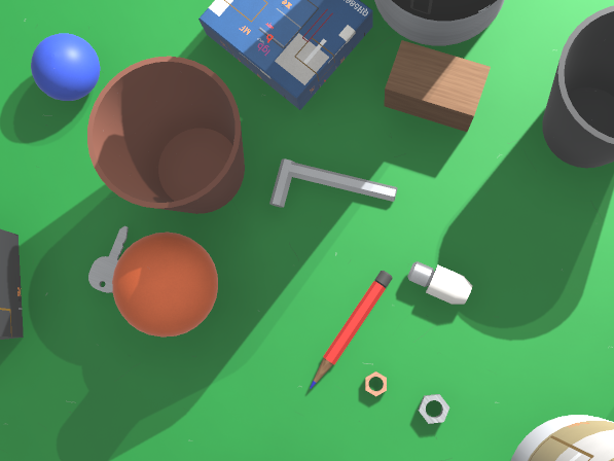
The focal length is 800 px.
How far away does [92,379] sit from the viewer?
0.506 m

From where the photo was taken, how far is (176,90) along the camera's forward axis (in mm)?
468

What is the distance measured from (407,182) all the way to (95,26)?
23.6 cm

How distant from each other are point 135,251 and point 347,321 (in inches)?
5.33

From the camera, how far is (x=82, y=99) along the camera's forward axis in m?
0.534

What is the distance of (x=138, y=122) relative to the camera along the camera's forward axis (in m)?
0.478

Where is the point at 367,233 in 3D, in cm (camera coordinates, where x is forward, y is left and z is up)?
(50.5, -3.8, -0.2)

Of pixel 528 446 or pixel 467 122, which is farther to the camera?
pixel 467 122

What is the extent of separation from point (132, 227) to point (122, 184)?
0.259 ft

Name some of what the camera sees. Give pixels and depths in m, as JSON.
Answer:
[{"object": "block", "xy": [435, 85], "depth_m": 0.479}, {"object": "cup", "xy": [592, 92], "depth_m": 0.502}, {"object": "ball", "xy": [65, 67], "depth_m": 0.495}, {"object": "nut", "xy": [442, 413], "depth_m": 0.477}]

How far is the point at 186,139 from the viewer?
520mm

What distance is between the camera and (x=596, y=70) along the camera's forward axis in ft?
1.577

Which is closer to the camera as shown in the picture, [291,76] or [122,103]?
[122,103]

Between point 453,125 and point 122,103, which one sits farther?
point 453,125

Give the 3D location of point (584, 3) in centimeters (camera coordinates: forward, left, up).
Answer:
(51.5, -17.8, 14.6)

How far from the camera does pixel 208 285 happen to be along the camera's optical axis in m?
0.464

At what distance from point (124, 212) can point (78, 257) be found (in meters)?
0.042

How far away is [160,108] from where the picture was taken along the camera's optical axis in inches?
19.03
